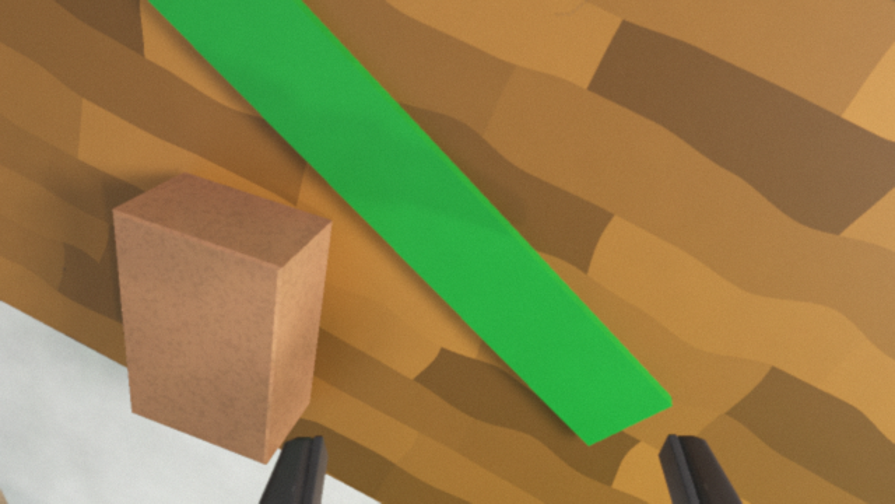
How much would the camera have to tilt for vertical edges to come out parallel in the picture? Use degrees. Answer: 59°
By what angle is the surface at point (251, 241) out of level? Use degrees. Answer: 90°
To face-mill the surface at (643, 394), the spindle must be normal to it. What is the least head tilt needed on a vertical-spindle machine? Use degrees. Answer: 0°
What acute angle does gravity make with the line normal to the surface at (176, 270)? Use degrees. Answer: 0°
